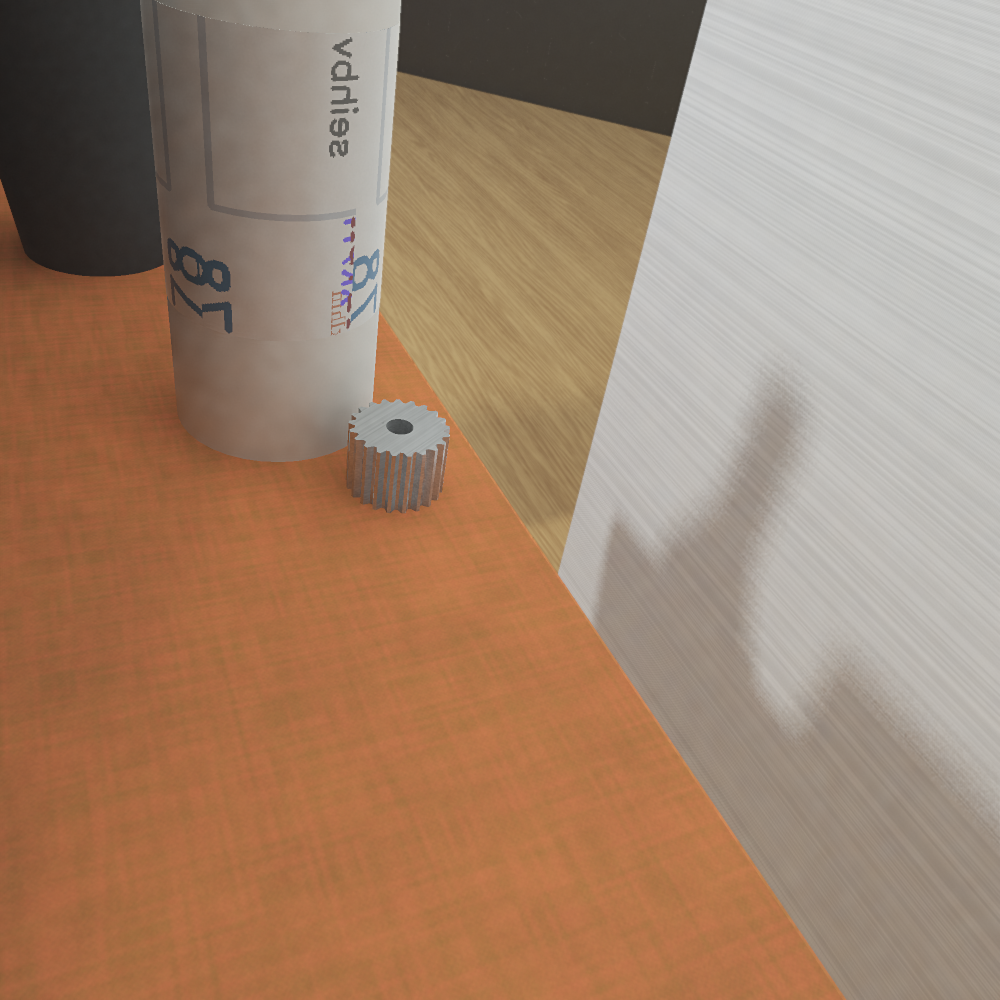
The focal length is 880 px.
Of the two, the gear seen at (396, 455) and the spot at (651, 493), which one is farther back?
the spot at (651, 493)
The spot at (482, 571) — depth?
roughly 235 mm
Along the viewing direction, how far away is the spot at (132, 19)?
roughly 278 mm
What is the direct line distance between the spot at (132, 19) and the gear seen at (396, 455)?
roughly 170 mm
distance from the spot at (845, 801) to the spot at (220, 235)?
roughly 600 mm
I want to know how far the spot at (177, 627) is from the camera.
roughly 205 mm
